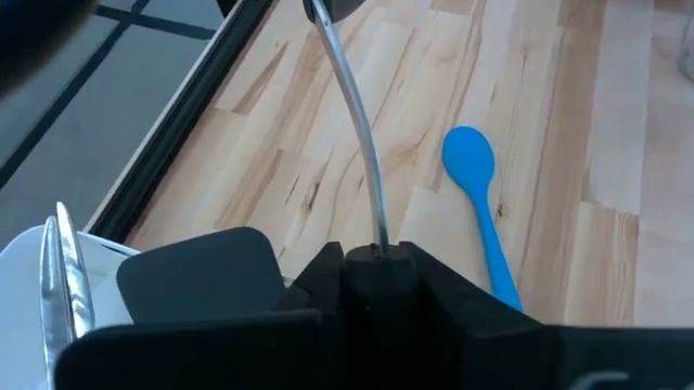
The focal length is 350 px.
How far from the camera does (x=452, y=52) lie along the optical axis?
0.361m

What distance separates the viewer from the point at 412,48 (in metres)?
0.368

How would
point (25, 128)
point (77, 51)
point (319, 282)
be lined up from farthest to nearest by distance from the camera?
point (77, 51) > point (25, 128) > point (319, 282)

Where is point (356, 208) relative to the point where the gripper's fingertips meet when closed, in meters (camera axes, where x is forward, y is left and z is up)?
(0.193, 0.004, 0.010)

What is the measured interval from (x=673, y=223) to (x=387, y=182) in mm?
224

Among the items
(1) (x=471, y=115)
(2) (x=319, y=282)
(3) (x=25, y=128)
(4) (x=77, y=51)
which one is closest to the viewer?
(2) (x=319, y=282)

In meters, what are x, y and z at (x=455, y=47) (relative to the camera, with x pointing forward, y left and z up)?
(0.363, -0.111, 0.157)

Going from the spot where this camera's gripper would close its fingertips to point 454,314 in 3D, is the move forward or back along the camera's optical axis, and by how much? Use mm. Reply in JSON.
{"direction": "back", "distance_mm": 46}

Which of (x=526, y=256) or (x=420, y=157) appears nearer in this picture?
(x=526, y=256)

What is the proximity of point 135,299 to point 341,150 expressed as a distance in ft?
0.682

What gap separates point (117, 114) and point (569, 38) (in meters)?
1.746

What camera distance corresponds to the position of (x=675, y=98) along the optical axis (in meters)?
0.313

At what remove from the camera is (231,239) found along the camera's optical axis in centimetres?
16.5

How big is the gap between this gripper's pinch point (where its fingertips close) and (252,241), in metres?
0.079

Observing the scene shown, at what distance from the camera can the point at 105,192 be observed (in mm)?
1396

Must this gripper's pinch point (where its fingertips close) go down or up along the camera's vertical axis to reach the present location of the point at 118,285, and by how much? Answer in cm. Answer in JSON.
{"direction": "down", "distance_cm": 2.3}

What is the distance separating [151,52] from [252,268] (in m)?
1.906

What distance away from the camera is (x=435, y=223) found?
0.949ft

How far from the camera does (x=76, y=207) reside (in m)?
1.385

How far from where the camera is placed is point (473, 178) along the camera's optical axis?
300mm

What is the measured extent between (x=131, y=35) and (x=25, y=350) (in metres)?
1.963

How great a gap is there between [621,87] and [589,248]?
6.59 inches

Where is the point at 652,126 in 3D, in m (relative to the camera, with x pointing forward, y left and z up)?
(0.304, -0.266, 0.063)

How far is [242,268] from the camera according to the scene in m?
0.168

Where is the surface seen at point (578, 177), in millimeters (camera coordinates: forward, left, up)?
(293, -193, 18)

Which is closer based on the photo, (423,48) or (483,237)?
(483,237)

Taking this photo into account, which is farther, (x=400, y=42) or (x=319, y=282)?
(x=400, y=42)
